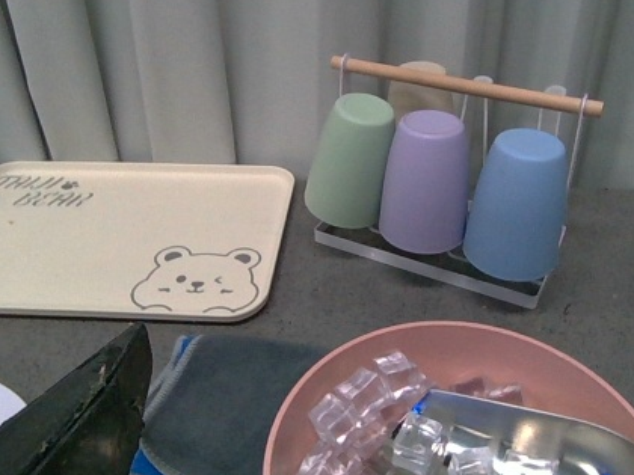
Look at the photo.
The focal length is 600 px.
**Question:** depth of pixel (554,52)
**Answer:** The range from the camera to pixel (554,52) is 63.9 cm.

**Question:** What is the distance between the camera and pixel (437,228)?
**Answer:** The camera sees pixel (437,228) at a depth of 50.2 cm.

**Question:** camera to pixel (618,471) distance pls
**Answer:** The camera depth at pixel (618,471) is 28.5 cm.

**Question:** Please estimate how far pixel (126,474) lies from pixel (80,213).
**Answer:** The Euclidean distance from pixel (126,474) to pixel (80,213) measures 63.3 cm.

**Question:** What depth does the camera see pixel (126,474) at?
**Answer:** Pixel (126,474) is at a depth of 9.4 cm.

